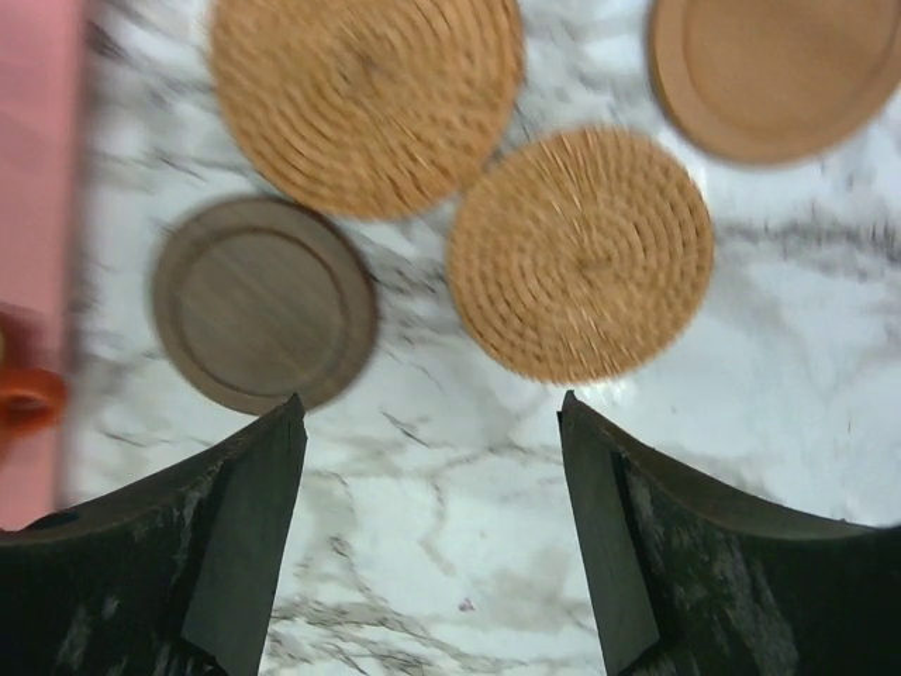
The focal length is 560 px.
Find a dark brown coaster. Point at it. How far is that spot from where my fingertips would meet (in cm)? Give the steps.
Where the fingertips would meet: at (431, 414), depth ~ 14.9 cm
Dark brown coaster: at (263, 296), depth ~ 21.3 cm
Ahead = object depth - fingertip depth = 21.3 - 14.9 = 6.4 cm
Right of the fingertips ~ -6.7 cm
Down from the fingertips ~ -3.7 cm
Total distance = sqrt(ahead**2 + right**2 + down**2) = sqrt(6.4**2 + (-6.7)**2 + (-3.7)**2) = 10.0 cm
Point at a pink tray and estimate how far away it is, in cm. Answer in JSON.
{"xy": [42, 31], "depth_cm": 18.7}
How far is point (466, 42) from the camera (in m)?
0.184
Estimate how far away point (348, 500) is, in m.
0.251
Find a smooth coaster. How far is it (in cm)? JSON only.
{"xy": [767, 80], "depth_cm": 18.6}
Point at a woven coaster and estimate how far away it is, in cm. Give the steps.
Location: (580, 247)
Edges: (455, 301), (707, 211)
Apparent size = sqrt((707 - 455)**2 + (301 - 211)**2) = 268 px
Real size ~ 9.8 cm
Depth = focal length * real size / apparent size = 560 * 9.8 / 268 = 20.5 cm
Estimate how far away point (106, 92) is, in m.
0.196
